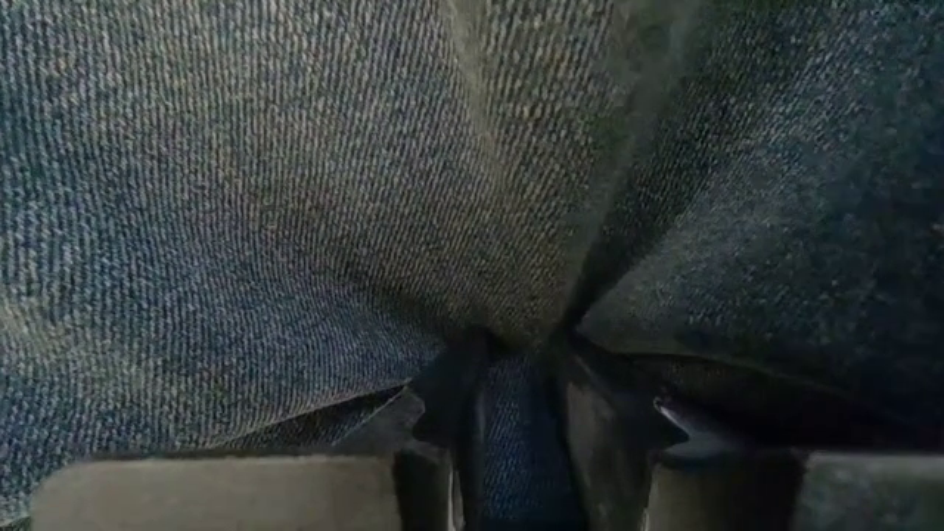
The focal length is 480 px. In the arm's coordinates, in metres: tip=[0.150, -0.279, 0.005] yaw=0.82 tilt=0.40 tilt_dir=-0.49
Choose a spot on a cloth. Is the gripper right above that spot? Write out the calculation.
Cloth: at (319, 182)
Where the gripper would land: (519, 353)
Offset right in the image ≈ -0.039 m
Offset up in the image ≈ 0.039 m
Image right, in the arm's axes = (cos(yaw), sin(yaw)) = (cos(0.82), sin(0.82)) = (0.682, 0.731)
Image up, in the arm's axes = (-sin(yaw), cos(yaw)) = (-0.731, 0.682)
Move = offset right · image right + offset up · image up = -0.039 · (0.682, 0.731) + 0.039 · (-0.731, 0.682) = (-0.055, -0.002) m
Target = tip + move = (0.150, -0.279) + (-0.055, -0.002) = (0.095, -0.281) m
Distance to move = √((-0.055)² + (-0.002)²) = 0.055 m
Lined up (within 0.02 m)? 0.055 ≥ 0.02, so no
